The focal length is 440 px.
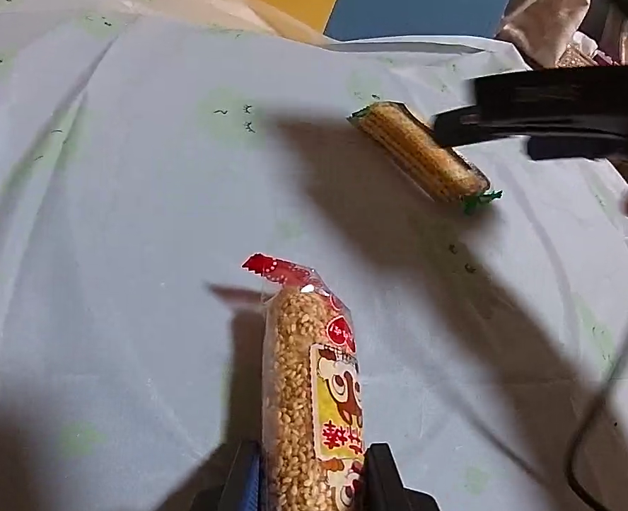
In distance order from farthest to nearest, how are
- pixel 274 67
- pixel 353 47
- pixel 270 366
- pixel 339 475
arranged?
pixel 353 47 > pixel 274 67 > pixel 270 366 > pixel 339 475

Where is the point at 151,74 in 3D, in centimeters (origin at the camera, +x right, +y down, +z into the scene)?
(-10.2, -12.1, 25.1)

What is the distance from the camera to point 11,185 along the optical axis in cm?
15.8

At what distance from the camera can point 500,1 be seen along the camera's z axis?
0.848 metres

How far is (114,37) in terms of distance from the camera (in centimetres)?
28.5

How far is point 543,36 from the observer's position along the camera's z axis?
92.1cm

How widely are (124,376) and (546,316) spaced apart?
0.228m

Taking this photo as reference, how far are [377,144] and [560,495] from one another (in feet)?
0.767

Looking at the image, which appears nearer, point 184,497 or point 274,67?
point 184,497

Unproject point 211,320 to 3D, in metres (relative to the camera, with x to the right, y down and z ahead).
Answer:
(-0.036, 0.022, 0.147)

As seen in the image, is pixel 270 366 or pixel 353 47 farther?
pixel 353 47

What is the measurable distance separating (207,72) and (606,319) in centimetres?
33.2

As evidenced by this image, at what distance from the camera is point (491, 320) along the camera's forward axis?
0.208m

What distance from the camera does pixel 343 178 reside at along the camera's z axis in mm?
241

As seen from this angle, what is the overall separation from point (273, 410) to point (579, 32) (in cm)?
134.1

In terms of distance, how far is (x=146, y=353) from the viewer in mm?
129

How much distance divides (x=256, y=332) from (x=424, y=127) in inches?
8.42

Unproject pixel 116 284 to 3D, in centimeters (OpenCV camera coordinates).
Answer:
(-6.9, 0.8, 14.2)

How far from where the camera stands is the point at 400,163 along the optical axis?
276mm

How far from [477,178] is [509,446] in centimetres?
18.6

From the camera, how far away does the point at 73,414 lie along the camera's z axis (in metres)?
0.106

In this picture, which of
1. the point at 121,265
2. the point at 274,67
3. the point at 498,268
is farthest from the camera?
the point at 274,67

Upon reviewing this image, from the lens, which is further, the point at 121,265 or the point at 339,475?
the point at 121,265
